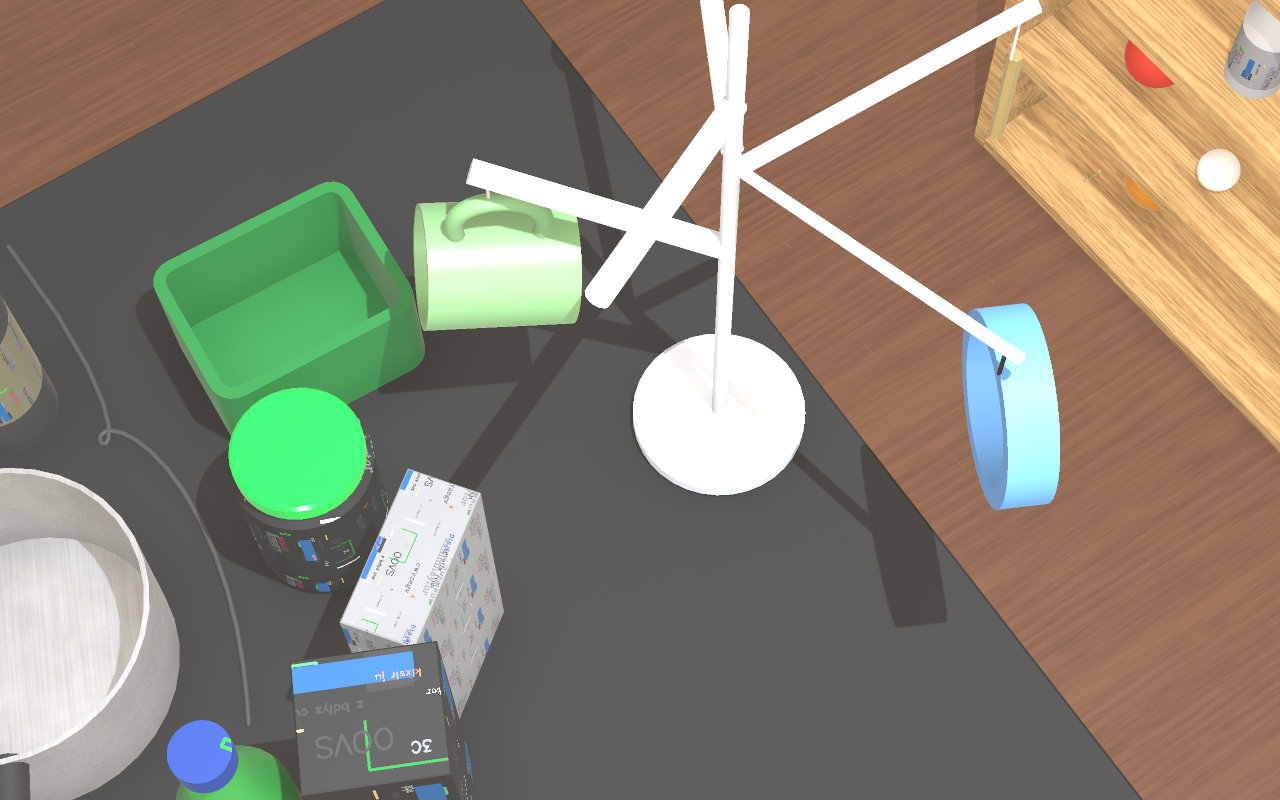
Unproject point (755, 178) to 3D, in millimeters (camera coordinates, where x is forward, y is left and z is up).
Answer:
(1062, -55, 106)

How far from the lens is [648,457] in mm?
1321

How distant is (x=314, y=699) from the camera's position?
1.06 metres

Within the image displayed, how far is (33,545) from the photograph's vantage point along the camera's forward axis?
1.31 meters

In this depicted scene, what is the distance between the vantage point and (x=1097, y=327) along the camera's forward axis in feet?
7.92

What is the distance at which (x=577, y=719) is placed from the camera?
1.26 m

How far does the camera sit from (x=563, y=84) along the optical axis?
144.3 centimetres

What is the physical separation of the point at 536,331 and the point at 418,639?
31.9cm

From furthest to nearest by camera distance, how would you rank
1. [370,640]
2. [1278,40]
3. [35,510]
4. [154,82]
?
[154,82]
[1278,40]
[35,510]
[370,640]

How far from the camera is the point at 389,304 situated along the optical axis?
136.5cm

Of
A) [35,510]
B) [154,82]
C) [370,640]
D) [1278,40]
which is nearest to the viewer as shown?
[370,640]

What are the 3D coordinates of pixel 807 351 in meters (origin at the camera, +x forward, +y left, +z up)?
(2.404, -0.182, 0.053)

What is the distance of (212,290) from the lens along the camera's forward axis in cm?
134.7

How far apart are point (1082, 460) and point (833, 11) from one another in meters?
0.62

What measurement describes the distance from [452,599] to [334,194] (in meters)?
0.30

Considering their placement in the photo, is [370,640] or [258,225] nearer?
[370,640]

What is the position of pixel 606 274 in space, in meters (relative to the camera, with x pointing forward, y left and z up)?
(0.951, 0.014, 0.054)

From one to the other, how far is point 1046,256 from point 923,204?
0.15 metres

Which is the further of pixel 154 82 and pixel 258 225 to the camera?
pixel 154 82

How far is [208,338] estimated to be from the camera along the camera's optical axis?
136.4 centimetres

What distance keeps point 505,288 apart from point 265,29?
4.931 feet

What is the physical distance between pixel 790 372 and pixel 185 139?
422 millimetres

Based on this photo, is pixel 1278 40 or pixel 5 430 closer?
pixel 5 430
